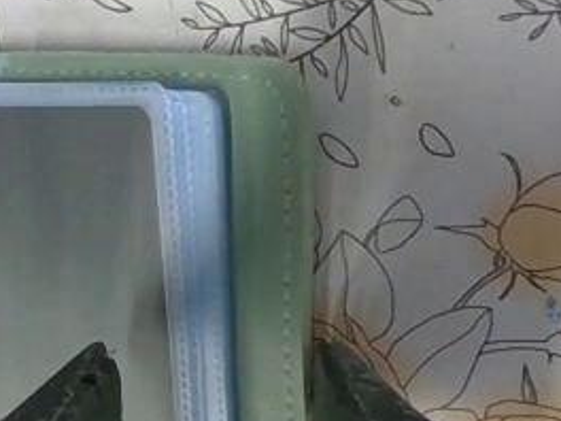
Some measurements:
(1) Is the credit card seen at (58, 264) at less than 10 cm from the camera?
Solution: No.
(2) Determine the distance from the credit card seen at (58, 264) to point (168, 362). No need to be exact. Tell me briefly.
Solution: Close to 3 cm.
(3) Estimate depth: point (243, 137). No need to be exact. Tell me briefly.
Solution: Close to 15 cm.
(4) Along the viewing direction, how far away is point (504, 169)? No need to be exact. Answer in a sentence.
Solution: Point (504, 169) sits about 13 cm away.
(5) distance camera point (179, 354)
No need to be exact. Tell me briefly.
Solution: Estimated at 16 cm.
